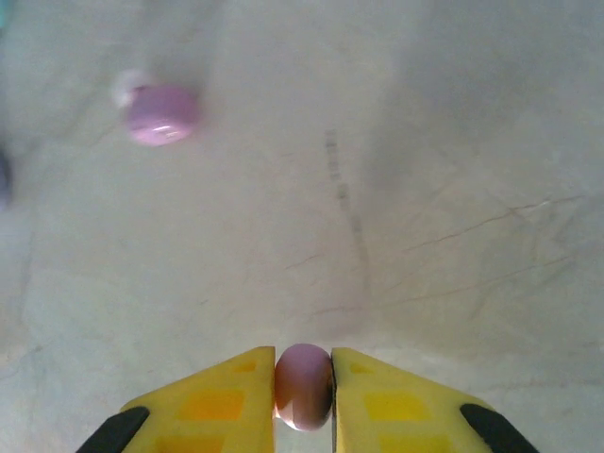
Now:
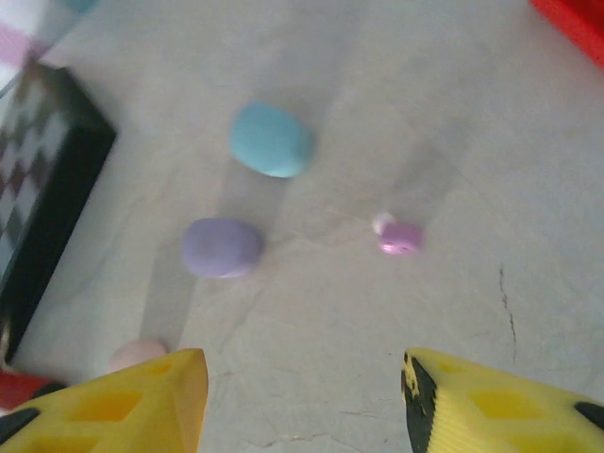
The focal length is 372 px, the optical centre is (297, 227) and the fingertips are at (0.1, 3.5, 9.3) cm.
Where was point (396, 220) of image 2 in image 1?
[159, 80]
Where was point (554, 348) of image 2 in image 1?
[422, 265]
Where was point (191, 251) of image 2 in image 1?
out of view
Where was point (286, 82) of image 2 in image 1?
out of view
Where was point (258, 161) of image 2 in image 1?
out of view
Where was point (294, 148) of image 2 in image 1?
out of view
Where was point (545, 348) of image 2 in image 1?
[409, 267]
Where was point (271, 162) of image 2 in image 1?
out of view
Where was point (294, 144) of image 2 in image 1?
out of view
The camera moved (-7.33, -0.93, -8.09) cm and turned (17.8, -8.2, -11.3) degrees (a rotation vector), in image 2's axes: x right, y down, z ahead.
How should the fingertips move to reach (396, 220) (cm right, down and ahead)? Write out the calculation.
Match in image 1: (159, 80)
Lens distortion: small
Corrected for the turn = (159, 80) rotated by (-17.8, 8.2, 11.3) degrees = (242, 189)
Shift in x = 242 − 396 = -154 px
Pixels from centre = 242 − 297 = -55 px
Depth = (focal length × move right − pixels from centre × move ahead) ÷ shift = (372 × (-7.33) − (-55) × (-8.09)) ÷ (-154) = (-2726.76 − 444.95) ÷ (-154) = -3171.71 ÷ (-154) = 20.6 cm
Right of the camera = (x − centre x) × depth ÷ focal length = (396 − 297) × 20.6 ÷ 372 = 5.5 cm
Down from the camera = (y − centre y) × depth ÷ focal length = (220 − 227) × 20.6 ÷ 372 = -0.4 cm
From the fingertips = (right, down, depth) − fingertips = (5.5, -0.4, 20.6) − (0.1, 3.5, 9.3) = (5.4, -3.9, 11.3) cm
Would closing now pinch that exact spot? no
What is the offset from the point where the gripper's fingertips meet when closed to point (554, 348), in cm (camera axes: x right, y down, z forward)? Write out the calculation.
Match in image 1: (422, 265)
Lens distortion: small
Corrected for the turn = (422, 265) rotated by (-17.8, 8.2, 11.3) degrees = (477, 431)
Shift in y = 431 − 348 = 83 px
Pixels from centre = 431 − 227 = 204 px
Depth = (focal length × move down − pixels from centre × move ahead) ÷ shift = (372 × (-0.93) − 204 × (-8.09)) ÷ 83 = (-345.96 − (-1650.36)) ÷ 83 = 1304.4 ÷ 83 = 15.7 cm
Right of the camera ≈ 11.0 cm
Down from the camera ≈ 5.2 cm
From the fingertips = (right, down, depth) − fingertips = (11.0, 5.2, 15.7) − (0.1, 3.5, 9.3) = (10.9, 1.7, 6.4) cm
Would closing now pinch that exact spot? no
